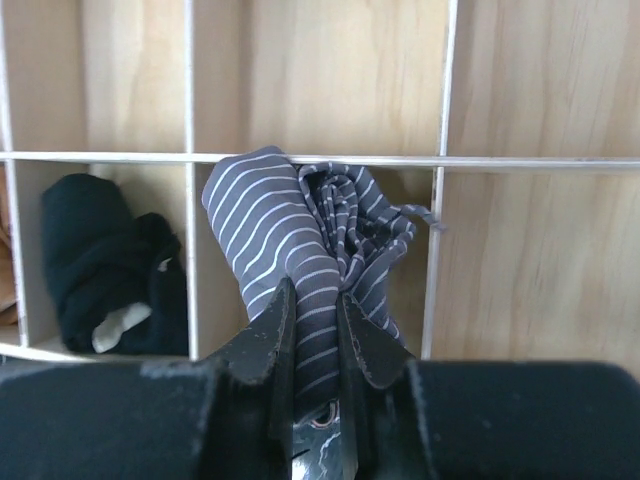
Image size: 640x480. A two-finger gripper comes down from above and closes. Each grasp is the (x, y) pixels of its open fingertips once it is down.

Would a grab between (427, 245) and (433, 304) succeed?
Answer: No

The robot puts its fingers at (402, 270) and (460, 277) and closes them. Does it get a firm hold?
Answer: Yes

